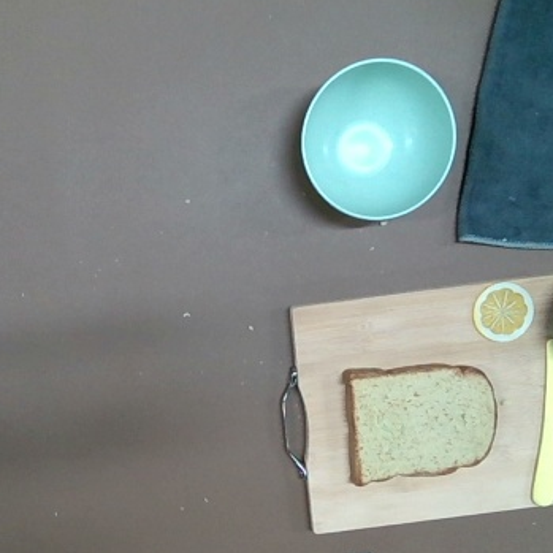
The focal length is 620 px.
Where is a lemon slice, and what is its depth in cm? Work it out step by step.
Pixel: (504, 308)
Endpoints: (474, 312), (533, 312)
Size in the image = 533 - 474 = 59 px
Actual size ≈ 5.8 cm
Distance from the camera = focal length * actual size / size in the image = 620 * 5.8 / 59 = 60.9 cm
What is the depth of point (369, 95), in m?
0.545
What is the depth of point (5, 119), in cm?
56.1
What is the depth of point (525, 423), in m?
0.615
